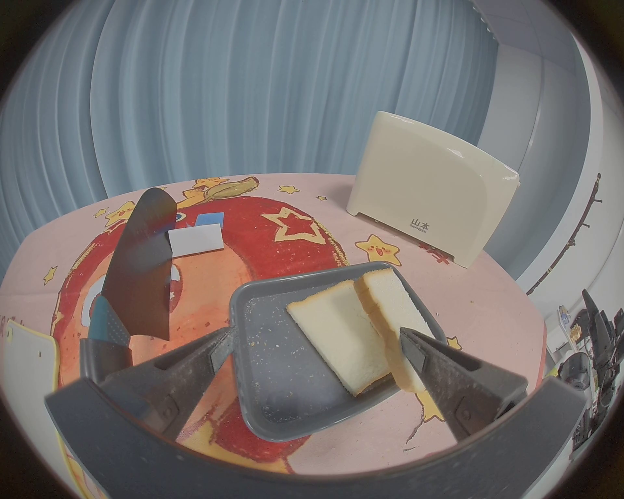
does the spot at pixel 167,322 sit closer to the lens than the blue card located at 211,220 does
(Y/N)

Y

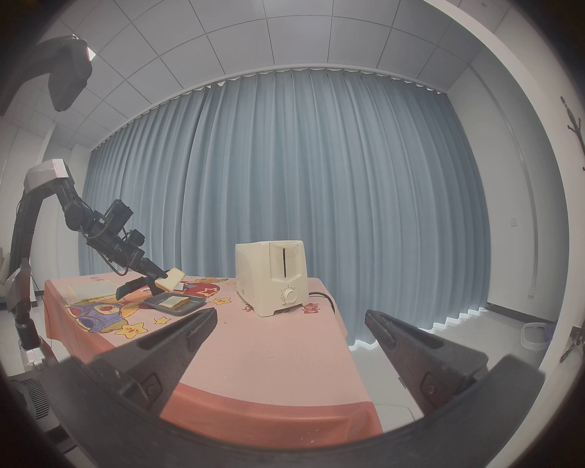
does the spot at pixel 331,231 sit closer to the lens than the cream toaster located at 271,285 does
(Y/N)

N

